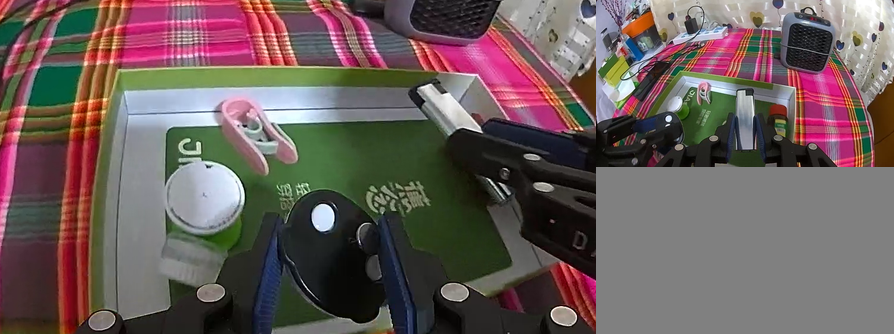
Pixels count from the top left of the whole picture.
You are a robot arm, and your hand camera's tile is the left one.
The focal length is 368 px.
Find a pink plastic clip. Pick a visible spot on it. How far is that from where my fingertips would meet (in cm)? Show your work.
Where the fingertips would meet: at (327, 223), depth ≈ 13.1 cm
Pink plastic clip: at (257, 136), depth ≈ 19.5 cm
Forward = object depth − fingertip depth = 19.5 − 13.1 = 6.4 cm
Right of the fingertips ≈ -3.7 cm
Down from the fingertips ≈ -3.0 cm
Straight-line distance = √(forward² + right² + down²) = √(6.4² + (-3.7)² + (-3.0)²) = 8.0 cm
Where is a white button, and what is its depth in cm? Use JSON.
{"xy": [322, 217], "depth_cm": 11.2}
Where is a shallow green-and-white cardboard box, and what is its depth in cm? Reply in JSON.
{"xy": [117, 188], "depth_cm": 16.0}
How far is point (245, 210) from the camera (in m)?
0.176
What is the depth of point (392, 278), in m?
0.088
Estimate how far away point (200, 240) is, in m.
0.133
